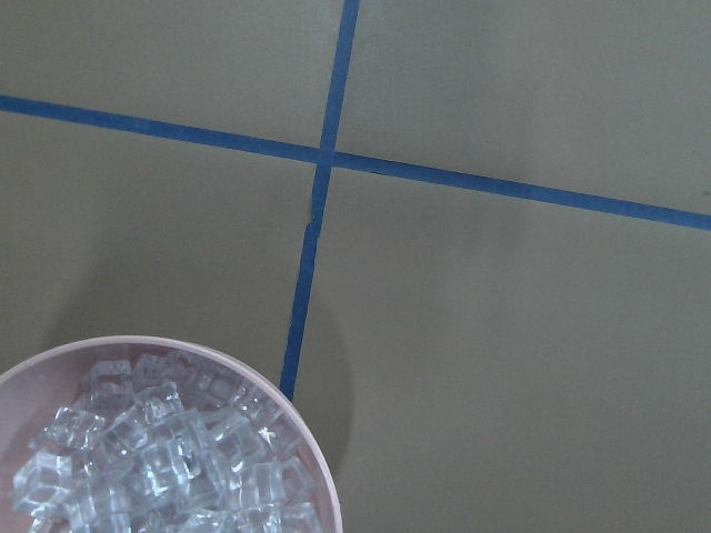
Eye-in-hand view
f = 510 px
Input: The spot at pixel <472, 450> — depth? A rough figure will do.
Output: about 34 cm
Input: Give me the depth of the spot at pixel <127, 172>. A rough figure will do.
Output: about 33 cm
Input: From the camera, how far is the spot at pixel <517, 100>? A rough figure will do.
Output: about 34 cm
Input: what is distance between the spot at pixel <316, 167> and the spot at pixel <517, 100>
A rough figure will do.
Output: about 14 cm
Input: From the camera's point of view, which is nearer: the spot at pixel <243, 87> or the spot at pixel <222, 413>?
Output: the spot at pixel <222, 413>
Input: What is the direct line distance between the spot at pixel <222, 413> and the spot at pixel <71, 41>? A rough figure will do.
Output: about 26 cm
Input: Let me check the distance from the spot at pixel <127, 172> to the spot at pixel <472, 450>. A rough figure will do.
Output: about 29 cm
